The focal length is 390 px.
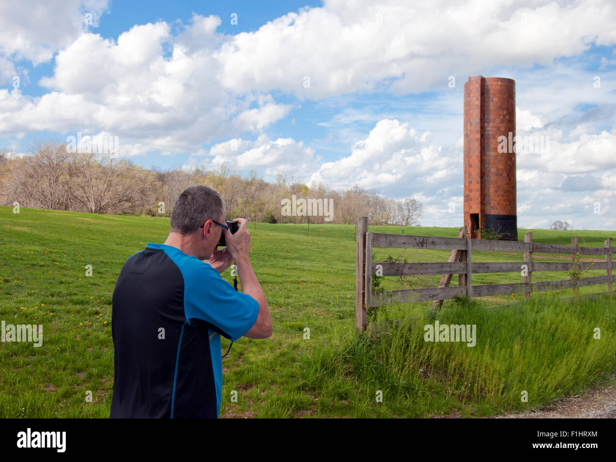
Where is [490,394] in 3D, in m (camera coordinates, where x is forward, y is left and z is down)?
(4.89, -2.29, 2.05)

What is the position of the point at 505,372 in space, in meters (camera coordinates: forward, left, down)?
(5.34, -2.71, 1.93)

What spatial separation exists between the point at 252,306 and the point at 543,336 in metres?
6.14

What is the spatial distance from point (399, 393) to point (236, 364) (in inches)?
97.8

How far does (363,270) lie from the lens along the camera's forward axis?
18.4 ft

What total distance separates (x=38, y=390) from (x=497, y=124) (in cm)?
2994

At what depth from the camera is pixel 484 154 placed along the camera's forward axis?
91.1 feet

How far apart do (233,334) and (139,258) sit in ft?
2.12

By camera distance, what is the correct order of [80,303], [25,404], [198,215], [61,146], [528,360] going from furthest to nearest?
[61,146] > [80,303] > [528,360] > [25,404] > [198,215]

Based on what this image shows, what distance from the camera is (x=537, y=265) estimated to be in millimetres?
9378

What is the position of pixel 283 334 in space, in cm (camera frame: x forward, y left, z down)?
(756, 47, 200)

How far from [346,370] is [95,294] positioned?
7.29m

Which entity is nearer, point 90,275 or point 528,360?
point 528,360

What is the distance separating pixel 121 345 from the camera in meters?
2.03

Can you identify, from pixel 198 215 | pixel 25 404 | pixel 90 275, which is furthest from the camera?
pixel 90 275

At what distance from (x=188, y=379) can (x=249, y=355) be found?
4417mm

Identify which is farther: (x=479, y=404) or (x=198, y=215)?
(x=479, y=404)

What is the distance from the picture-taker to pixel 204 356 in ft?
6.78

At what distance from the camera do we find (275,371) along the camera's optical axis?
220 inches

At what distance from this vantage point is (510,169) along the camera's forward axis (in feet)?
90.9

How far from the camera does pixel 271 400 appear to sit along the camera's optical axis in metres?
4.55

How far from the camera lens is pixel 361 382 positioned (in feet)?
16.1
